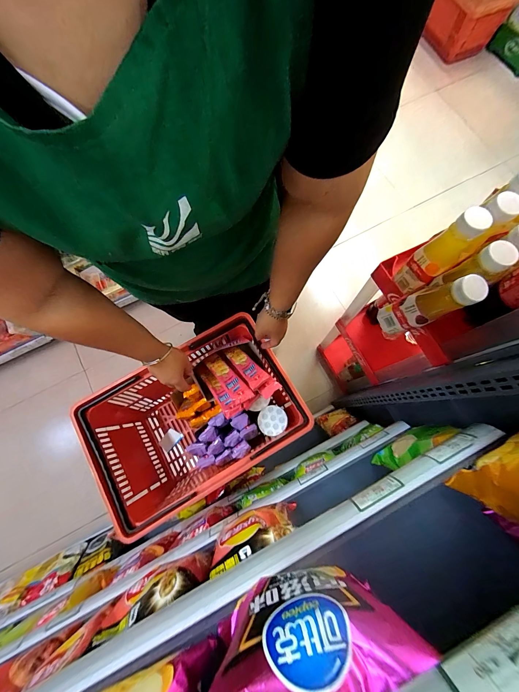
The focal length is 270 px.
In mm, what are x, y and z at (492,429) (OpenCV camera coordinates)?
(300, 107, 354)

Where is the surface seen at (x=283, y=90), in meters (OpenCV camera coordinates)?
(0.016, -0.165, 0.177)

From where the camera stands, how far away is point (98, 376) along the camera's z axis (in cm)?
128.9

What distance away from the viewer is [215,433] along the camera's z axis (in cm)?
66.4

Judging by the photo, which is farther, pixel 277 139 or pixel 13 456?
pixel 13 456

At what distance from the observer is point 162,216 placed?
0.619ft

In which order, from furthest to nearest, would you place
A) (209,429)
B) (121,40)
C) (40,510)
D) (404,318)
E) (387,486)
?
(40,510) > (209,429) > (404,318) > (387,486) > (121,40)

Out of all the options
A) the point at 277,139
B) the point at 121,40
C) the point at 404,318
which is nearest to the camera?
the point at 121,40

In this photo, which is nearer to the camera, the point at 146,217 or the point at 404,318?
the point at 146,217

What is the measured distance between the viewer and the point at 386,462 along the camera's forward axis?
51.5cm

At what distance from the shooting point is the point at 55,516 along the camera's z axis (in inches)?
48.94

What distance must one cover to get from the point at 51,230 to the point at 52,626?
698mm

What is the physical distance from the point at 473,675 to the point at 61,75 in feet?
1.174

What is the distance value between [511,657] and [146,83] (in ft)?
1.034

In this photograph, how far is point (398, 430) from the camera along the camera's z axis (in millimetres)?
556

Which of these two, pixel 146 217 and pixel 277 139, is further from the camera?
pixel 277 139

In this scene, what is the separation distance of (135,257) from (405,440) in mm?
525

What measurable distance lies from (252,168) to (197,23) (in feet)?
0.316

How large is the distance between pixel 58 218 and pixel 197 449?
55.5 cm

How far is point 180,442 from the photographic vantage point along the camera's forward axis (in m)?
0.851

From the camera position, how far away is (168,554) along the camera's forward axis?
53.4 centimetres

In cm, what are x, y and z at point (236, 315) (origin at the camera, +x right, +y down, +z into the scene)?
(-5.7, -7.5, 67.4)

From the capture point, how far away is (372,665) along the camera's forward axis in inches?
6.40
